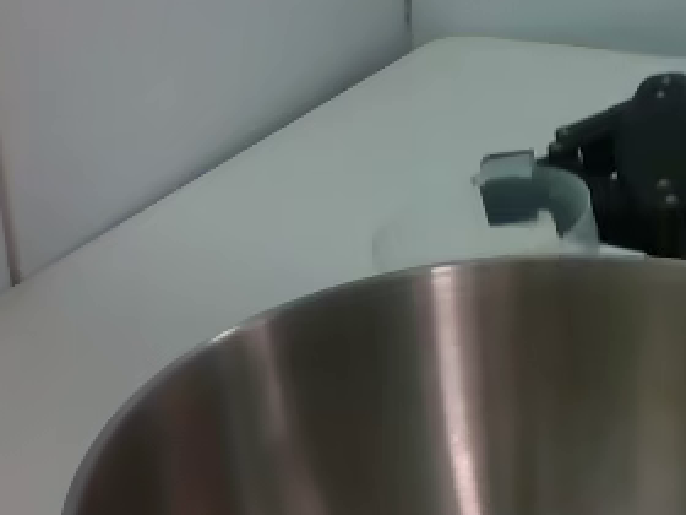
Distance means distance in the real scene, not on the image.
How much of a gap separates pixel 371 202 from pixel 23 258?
0.16m

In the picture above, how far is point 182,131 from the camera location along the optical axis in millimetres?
706

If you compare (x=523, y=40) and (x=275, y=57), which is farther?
(x=523, y=40)

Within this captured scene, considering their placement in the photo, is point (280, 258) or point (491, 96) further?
point (491, 96)

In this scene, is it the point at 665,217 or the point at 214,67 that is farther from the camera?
the point at 214,67

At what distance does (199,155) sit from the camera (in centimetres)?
72.3

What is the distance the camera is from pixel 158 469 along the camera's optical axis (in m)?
0.34

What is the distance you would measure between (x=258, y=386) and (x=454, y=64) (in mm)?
519

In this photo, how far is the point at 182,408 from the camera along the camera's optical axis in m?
0.36

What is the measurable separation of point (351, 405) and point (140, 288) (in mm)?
234

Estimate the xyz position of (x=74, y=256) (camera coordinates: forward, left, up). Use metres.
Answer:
(0.641, 0.113, 0.001)

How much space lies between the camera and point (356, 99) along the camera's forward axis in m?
0.82

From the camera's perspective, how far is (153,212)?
2.242ft

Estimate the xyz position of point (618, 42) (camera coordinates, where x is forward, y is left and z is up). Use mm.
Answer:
(884, -165, 129)

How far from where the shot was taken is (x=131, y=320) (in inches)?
22.96

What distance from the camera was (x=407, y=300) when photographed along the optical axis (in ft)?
1.32

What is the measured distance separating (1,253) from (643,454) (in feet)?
0.99
